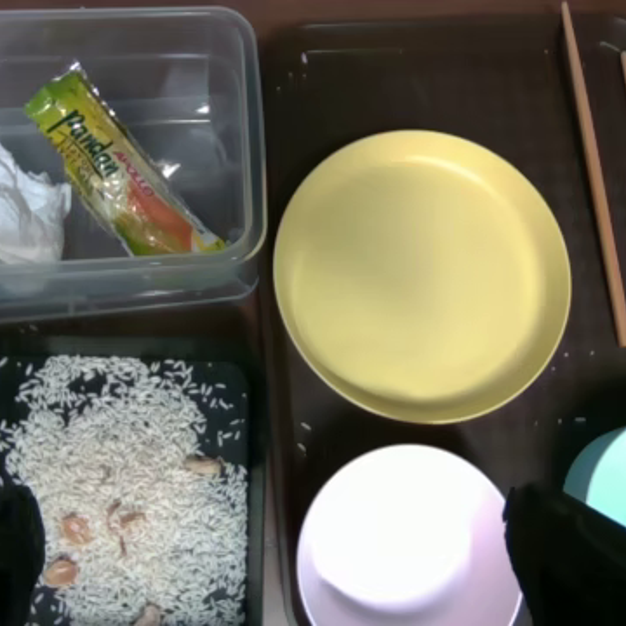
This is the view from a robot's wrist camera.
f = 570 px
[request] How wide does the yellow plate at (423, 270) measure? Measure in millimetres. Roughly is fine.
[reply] The yellow plate at (423, 270): about 184 mm.
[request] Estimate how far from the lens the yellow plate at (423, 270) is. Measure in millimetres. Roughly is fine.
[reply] 363 mm.
